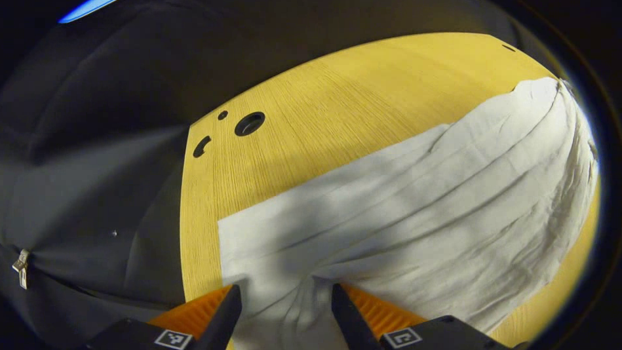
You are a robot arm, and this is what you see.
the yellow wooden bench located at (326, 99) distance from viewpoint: 26.2 cm
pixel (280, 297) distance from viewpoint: 13.6 cm
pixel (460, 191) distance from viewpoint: 13.5 cm
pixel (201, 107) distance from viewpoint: 36.4 cm
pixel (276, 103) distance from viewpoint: 30.2 cm
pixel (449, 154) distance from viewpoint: 15.7 cm
